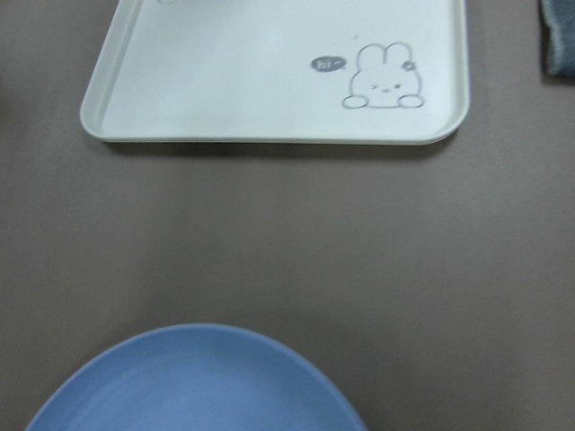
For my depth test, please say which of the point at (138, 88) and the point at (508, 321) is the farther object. The point at (138, 88)
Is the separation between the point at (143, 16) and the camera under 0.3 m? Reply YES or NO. NO
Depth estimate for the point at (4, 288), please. Approximately 0.311 m
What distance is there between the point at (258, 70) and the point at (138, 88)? Approximately 0.107 m
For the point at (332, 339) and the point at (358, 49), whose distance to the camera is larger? The point at (358, 49)
